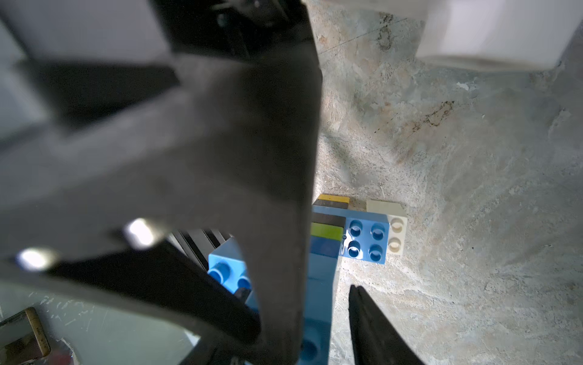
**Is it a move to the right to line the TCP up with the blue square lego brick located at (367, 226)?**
yes

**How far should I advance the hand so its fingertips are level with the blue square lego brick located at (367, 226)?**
6.5 cm

